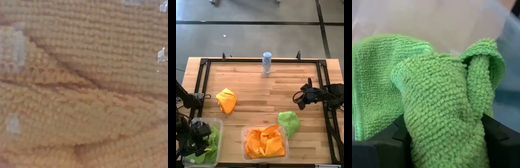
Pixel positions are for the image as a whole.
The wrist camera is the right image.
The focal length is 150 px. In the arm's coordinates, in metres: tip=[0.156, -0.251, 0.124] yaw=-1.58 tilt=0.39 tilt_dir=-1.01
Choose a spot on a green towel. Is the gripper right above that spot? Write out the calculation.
Green towel: at (442, 93)
Where the gripper would land: (408, 86)
Error right in the picture ≈ -0.015 m (measured in the arm's xy plane; from this camera angle, the point appears right of the landing spot)
Error up in the picture ≈ 0.021 m (measured in the arm's xy plane; from this camera angle, the point appears below the landing spot)
Picture right, in the arm's axes = (cos(yaw), sin(yaw)) = (cos(-1.58), sin(-1.58)) = (-0.009, -1.000)
Picture up, in the arm's axes = (-sin(yaw), cos(yaw)) = (1.000, -0.009)
Move = error right × picture right + error up × picture up = -0.015 × (-0.009, -1.000) + 0.021 × (1.000, -0.009) = (0.021, 0.015) m
New position = tip + move = (0.156, -0.251) + (0.021, 0.015) = (0.177, -0.236) m
Distance to move = √(0.021² + 0.015²) = 0.026 m
Lined up (within 0.02 m)? 0.026 ≥ 0.02, so no
